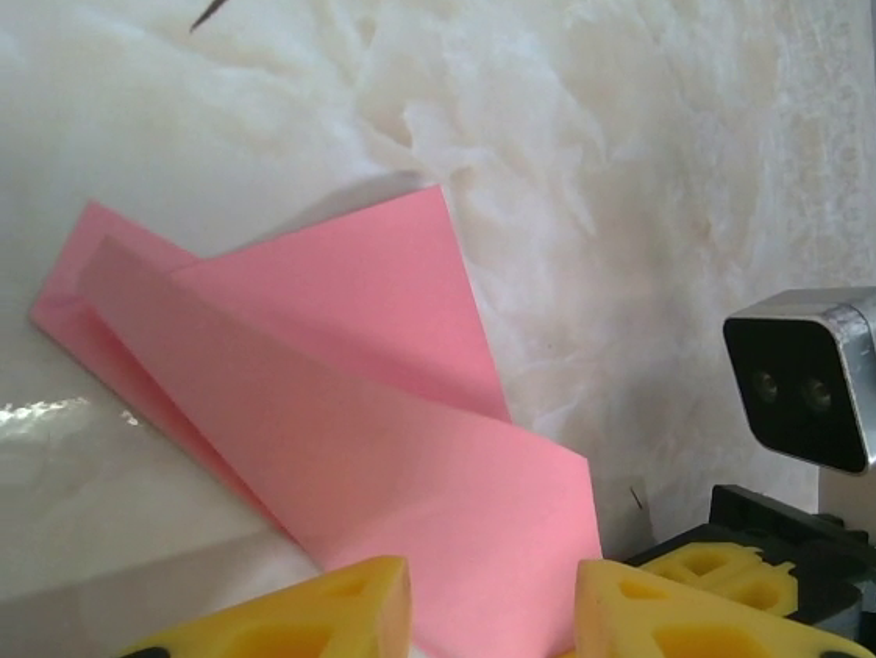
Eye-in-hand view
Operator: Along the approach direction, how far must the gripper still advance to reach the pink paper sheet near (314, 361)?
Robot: 2.5 cm
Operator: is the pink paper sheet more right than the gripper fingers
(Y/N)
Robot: N
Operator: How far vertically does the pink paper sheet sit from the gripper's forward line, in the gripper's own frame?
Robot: up 2.6 cm
